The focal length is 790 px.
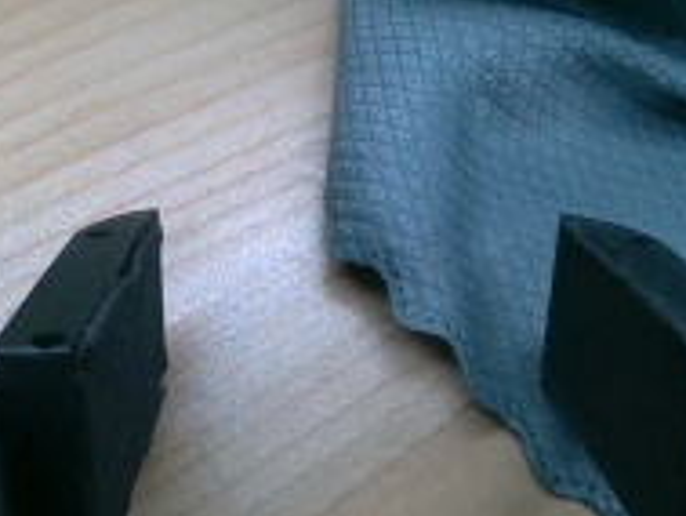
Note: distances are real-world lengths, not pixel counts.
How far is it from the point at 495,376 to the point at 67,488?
0.197 feet

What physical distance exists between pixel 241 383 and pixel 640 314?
0.174ft

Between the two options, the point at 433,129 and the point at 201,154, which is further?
the point at 201,154

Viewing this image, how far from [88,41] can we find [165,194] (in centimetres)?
3.6

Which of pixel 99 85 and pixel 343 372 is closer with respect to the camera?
pixel 343 372

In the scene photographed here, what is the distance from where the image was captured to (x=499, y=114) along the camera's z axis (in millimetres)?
116

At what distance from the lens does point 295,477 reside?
0.10 meters

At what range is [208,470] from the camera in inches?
4.00

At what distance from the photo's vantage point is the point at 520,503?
0.10 meters

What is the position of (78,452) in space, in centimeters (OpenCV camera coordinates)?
(-2.3, 1.7, 6.6)

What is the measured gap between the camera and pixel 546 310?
0.10 metres

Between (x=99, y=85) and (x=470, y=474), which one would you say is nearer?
(x=470, y=474)

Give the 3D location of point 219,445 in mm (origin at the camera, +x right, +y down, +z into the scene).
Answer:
(-16, 25, 103)

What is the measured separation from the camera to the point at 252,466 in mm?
102

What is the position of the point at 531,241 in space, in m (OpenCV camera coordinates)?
(0.024, -0.002, 0.105)

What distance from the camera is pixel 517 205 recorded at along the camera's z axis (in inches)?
4.26

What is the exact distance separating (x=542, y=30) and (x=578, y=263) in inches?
1.85

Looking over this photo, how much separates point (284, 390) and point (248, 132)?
0.04 meters

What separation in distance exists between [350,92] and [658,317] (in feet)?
0.17

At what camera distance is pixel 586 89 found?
0.390 ft

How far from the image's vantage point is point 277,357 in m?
0.11
